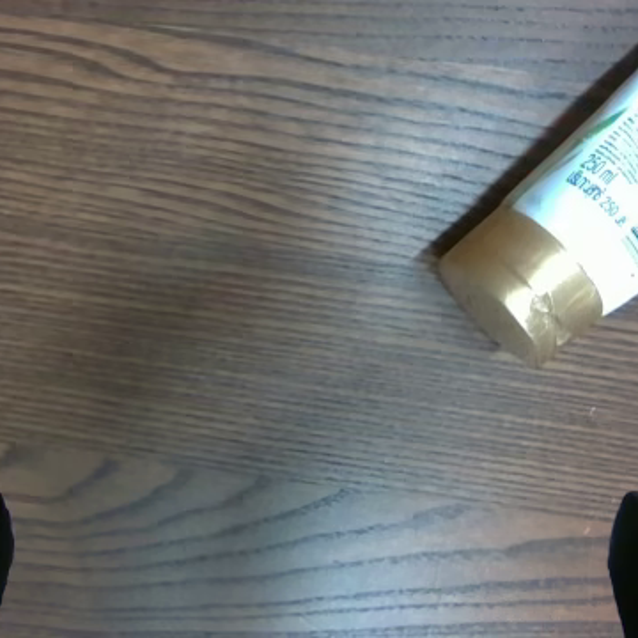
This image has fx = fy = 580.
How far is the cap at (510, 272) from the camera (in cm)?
17.8
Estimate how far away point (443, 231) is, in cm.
21.4
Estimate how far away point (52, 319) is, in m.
0.224
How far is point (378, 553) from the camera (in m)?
0.236
